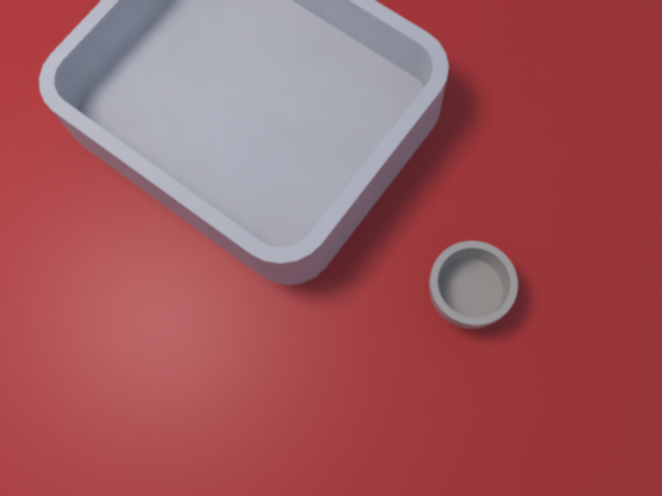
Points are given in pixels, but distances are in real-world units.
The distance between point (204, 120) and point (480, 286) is 18.8 cm.
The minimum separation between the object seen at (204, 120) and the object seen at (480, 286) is 5.0 cm.
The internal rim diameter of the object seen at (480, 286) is 3.8 cm.
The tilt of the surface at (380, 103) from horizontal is 0 deg.
